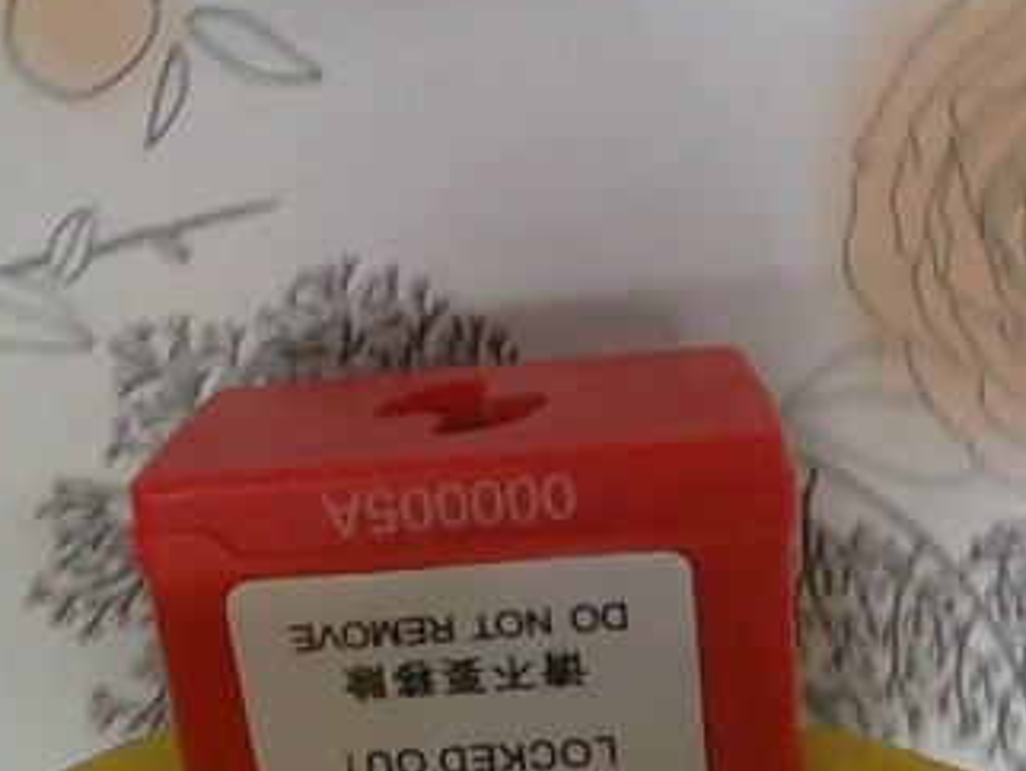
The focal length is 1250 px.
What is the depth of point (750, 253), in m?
0.093
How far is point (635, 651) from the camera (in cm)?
7.2
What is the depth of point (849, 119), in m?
0.090
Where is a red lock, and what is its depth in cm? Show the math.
Location: (479, 603)
Opposite edges: (186, 765), (795, 713)
Apparent size = √((795 − 186)² + (765 − 713)²) = 611 px
Real size ≈ 3.7 cm
Distance from the camera = focal length × real size ÷ apparent size = 1250 × 3.7 ÷ 611 = 7.6 cm
